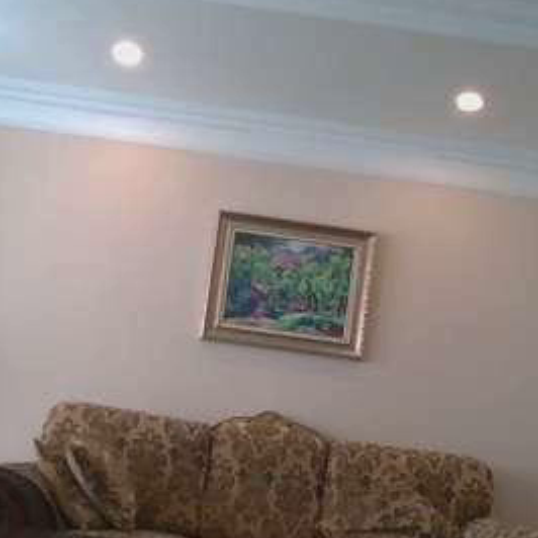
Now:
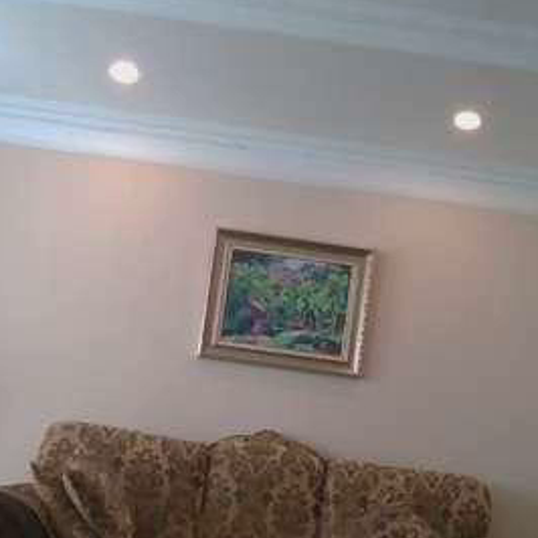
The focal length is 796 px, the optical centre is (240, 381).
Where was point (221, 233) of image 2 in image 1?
[224, 216]
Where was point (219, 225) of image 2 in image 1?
[222, 208]
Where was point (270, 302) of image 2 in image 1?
[272, 284]
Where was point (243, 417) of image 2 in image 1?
[246, 399]
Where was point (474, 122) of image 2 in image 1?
[476, 103]
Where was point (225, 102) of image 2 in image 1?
[228, 84]
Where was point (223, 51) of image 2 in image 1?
[226, 31]
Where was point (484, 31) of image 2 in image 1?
[486, 9]
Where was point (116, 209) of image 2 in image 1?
[118, 192]
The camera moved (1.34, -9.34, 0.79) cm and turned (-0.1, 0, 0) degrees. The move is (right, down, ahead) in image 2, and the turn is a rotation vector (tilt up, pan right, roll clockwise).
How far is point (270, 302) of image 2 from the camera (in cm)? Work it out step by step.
In image 1: (272, 284)
Lens distortion: small
Corrected for the turn = (272, 284) rotated by (0.1, 0, 0) degrees = (272, 283)
Shift in y = 283 - 302 = -19 px
Pixels from centre = 283 - 381 = -98 px
Depth = (focal length · move down - pixels from centre · move ahead) / shift = (796 · (-9.34) - (-98) · 0.79) / (-19) = (-7434.64 - (-77.42)) / (-19) = -7357.22 / (-19) = 387.2 cm
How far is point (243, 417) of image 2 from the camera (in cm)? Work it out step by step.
In image 1: (246, 399)
Lens distortion: small
Corrected for the turn = (246, 399) rotated by (0.1, 0, 0) degrees = (246, 398)
Shift in y = 398 - 417 = -19 px
Pixels from centre = 398 - 381 = 17 px
Depth = (focal length · move down - pixels from centre · move ahead) / shift = (796 · (-9.34) - 17 · 0.79) / (-19) = (-7434.64 - 13.43) / (-19) = -7448.07 / (-19) = 392.0 cm
